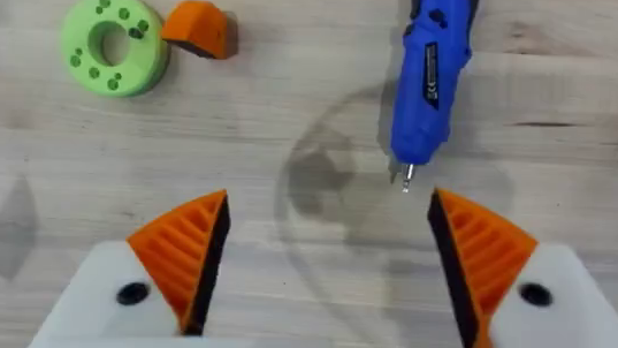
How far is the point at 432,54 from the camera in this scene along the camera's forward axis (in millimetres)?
323

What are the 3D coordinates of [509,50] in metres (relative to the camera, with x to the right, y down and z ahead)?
(0.172, -0.106, 0.357)

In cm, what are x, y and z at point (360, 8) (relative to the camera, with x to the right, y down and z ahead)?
(4.5, -14.3, 36.6)

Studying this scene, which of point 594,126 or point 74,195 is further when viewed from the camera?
point 74,195

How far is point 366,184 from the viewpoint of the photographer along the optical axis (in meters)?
0.383

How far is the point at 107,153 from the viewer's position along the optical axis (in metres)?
0.405

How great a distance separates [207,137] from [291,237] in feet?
0.398

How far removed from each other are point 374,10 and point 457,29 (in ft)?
0.252

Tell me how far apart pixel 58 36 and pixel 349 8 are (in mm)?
267

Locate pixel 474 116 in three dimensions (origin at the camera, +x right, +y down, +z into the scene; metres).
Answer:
(0.146, -0.050, 0.366)

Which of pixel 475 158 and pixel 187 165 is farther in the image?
pixel 187 165

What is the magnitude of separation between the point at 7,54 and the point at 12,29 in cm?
2.4

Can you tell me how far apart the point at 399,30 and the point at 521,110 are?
0.127m

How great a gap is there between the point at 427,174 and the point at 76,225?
0.339 metres

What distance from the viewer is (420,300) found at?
1.281 ft

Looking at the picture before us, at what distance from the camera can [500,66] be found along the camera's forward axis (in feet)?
1.179

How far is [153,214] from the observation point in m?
0.409

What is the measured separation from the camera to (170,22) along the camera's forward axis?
30.4cm

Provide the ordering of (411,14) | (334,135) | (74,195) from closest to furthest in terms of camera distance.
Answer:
(411,14)
(334,135)
(74,195)

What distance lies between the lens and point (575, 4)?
0.348 meters

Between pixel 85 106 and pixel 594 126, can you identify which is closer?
pixel 594 126

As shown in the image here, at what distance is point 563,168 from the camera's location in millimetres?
364

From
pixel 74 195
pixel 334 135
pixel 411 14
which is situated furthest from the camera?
pixel 74 195
